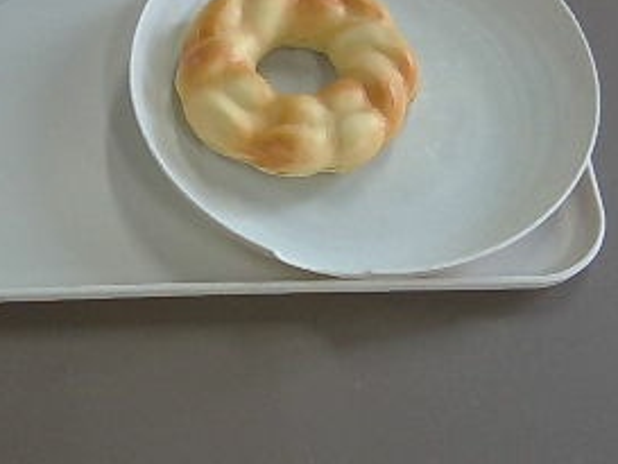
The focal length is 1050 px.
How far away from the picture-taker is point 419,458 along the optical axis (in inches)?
15.54

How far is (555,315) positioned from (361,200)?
9.1cm

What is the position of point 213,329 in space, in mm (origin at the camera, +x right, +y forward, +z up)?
(-37, 413, -38)

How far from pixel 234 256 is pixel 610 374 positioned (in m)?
0.154

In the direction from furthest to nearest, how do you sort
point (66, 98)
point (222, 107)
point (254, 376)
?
1. point (66, 98)
2. point (222, 107)
3. point (254, 376)

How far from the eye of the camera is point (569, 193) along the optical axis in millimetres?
455

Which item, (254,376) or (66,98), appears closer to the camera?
(254,376)

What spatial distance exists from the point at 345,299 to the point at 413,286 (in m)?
0.028

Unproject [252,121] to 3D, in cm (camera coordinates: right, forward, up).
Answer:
(-2.3, 42.9, 4.5)

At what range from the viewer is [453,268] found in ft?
1.411

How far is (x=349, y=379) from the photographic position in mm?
408

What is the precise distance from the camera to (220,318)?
415 mm

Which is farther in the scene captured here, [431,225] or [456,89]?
[456,89]

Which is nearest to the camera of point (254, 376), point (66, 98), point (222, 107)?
point (254, 376)

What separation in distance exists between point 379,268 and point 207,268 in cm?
6.9

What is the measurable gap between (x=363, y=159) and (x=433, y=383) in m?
0.095

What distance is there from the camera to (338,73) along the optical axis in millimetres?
464

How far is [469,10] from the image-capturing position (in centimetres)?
49.3

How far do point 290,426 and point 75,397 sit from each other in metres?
0.082

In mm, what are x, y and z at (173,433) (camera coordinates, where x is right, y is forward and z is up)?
(-51, 390, -75)

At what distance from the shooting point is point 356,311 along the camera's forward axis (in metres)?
0.422

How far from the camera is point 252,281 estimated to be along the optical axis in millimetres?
421
